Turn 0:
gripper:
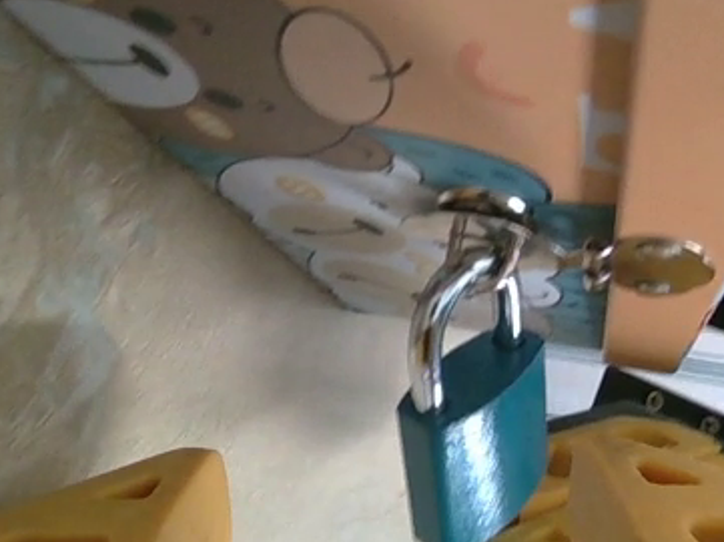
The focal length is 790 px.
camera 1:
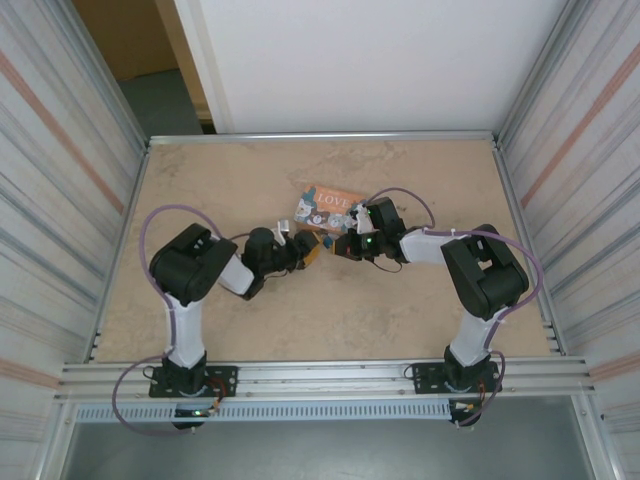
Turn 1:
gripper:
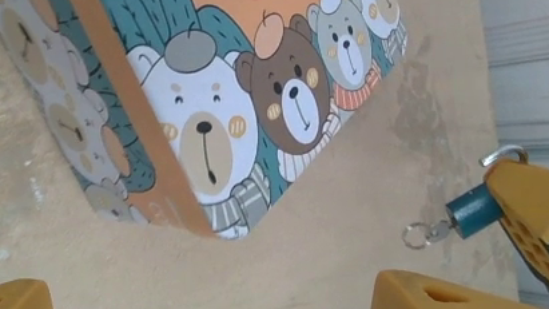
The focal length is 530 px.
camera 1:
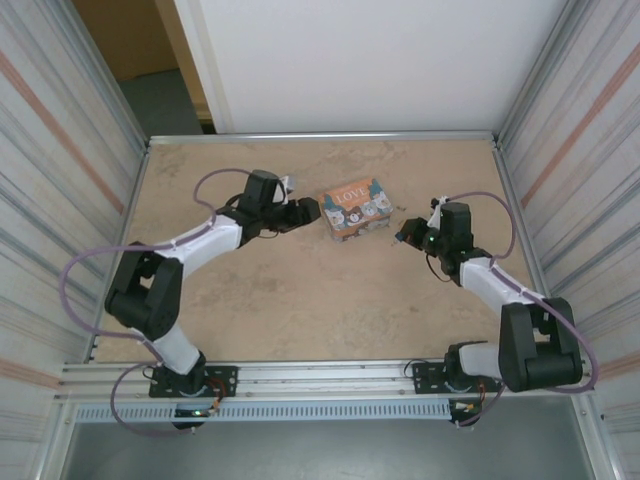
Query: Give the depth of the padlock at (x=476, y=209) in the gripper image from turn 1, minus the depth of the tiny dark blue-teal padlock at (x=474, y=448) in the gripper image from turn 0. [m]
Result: 0.174
